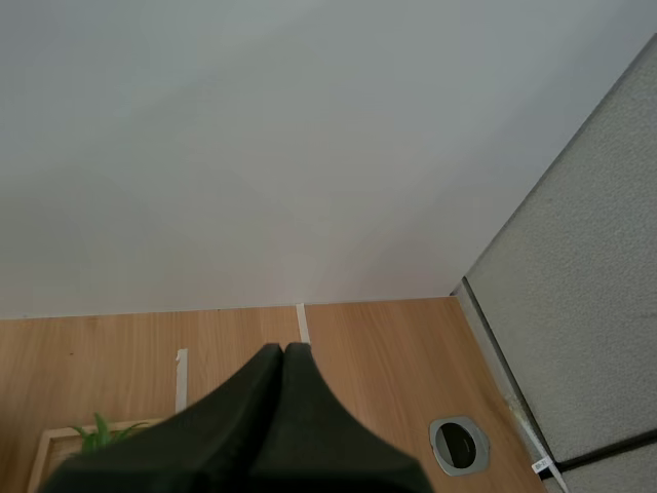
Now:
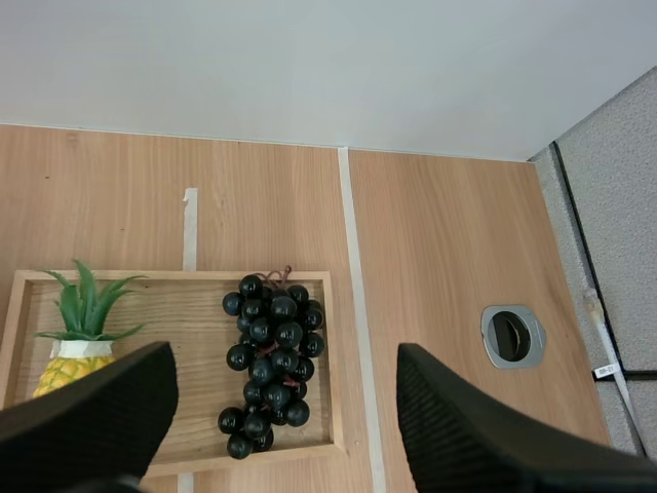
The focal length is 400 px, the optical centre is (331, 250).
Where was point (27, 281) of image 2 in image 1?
[51, 439]
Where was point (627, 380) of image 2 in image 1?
[562, 472]
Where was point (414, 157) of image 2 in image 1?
[357, 304]
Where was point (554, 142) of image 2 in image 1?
[464, 277]
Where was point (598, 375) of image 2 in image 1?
[536, 470]
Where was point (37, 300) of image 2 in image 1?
[56, 456]
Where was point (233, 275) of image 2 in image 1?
hidden
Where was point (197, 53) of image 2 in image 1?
[186, 257]
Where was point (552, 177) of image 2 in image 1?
[469, 305]
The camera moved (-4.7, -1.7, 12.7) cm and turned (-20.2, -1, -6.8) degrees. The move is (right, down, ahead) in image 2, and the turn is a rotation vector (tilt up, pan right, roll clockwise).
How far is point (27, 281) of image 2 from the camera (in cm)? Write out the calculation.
Match in image 1: (51, 439)
Lens distortion: small
Corrected for the turn = (51, 439) rotated by (20.2, 1, 6.8) degrees = (72, 255)
Shift in x = 72 - 27 = 45 px
Pixels from centre = 72 - 331 = -259 px
Depth = (focal length * move right - pixels from centre * move ahead) / shift = (400 * (-4.7) - (-259) * 12.7) / 45 = (-1880 - (-3289.3)) / 45 = 1409.3 / 45 = 31.3 cm
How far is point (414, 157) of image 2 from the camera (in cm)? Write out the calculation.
Match in image 1: (357, 304)
Lens distortion: small
Corrected for the turn = (357, 304) rotated by (20.2, 1, 6.8) degrees = (366, 165)
Shift in x = 366 - 414 = -48 px
Pixels from centre = 366 - 331 = 35 px
Depth = (focal length * move right - pixels from centre * move ahead) / shift = (400 * (-4.7) - 35 * 12.7) / (-48) = (-1880 - 444.5) / (-48) = -2324.5 / (-48) = 48.4 cm
